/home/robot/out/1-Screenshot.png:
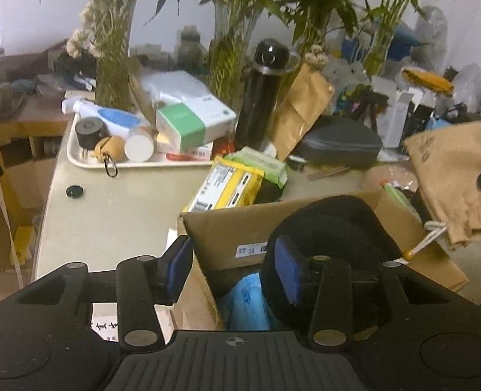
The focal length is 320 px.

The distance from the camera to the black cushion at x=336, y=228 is 26.6cm.
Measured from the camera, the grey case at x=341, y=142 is 64.9cm away.
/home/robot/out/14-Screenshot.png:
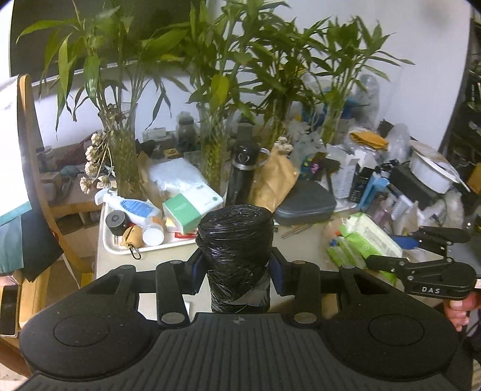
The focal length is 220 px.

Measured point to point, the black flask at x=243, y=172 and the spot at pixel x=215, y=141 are 14.1cm apart.
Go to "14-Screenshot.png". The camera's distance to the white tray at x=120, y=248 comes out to 49.7cm.
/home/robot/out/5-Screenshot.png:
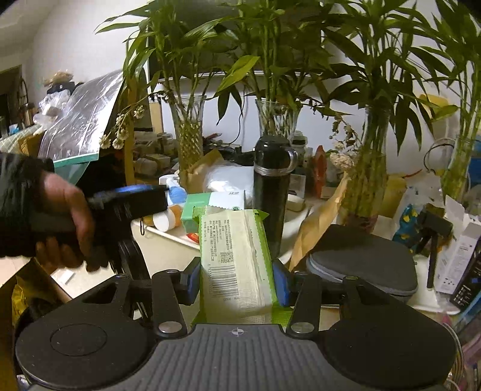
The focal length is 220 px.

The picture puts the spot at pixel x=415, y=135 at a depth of 35.0cm.
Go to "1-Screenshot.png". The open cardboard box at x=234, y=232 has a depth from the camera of 30.8cm.
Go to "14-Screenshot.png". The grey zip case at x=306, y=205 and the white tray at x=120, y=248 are 52.4cm apart.
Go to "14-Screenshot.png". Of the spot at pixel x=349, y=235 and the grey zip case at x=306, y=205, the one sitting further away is the grey zip case at x=306, y=205.
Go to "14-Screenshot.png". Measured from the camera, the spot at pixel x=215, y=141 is 59.2cm away.
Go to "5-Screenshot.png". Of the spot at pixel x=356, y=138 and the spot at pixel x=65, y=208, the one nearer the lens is the spot at pixel x=65, y=208.
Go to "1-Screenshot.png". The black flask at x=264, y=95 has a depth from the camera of 58.6cm.
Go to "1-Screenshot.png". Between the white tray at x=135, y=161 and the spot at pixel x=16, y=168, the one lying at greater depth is the spot at pixel x=16, y=168.
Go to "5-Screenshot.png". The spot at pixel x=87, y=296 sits 6.5cm from the camera.
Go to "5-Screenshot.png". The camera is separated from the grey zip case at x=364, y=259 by 33.7cm.
